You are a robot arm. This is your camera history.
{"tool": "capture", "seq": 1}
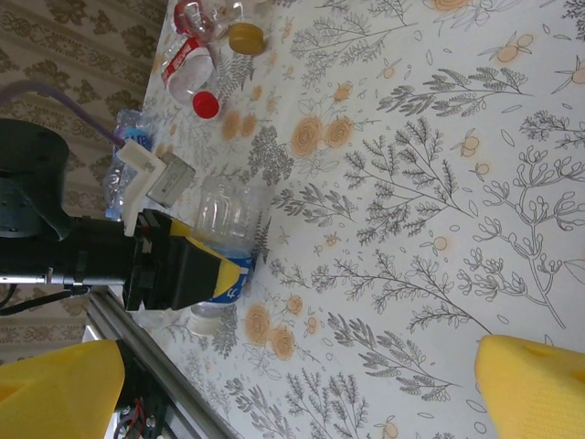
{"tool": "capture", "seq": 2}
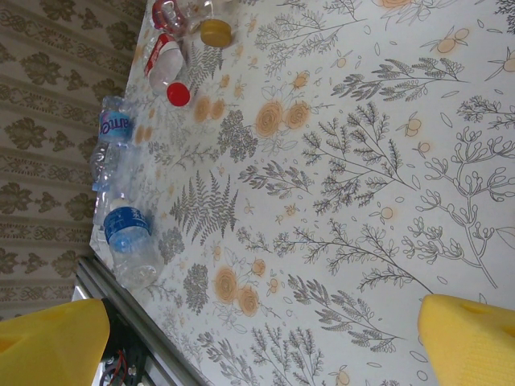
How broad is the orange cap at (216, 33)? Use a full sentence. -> For the orange cap at (216, 33), the width is 41 millimetres.
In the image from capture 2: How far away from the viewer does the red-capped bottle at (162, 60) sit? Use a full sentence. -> The red-capped bottle at (162, 60) sits 509 millimetres from the camera.
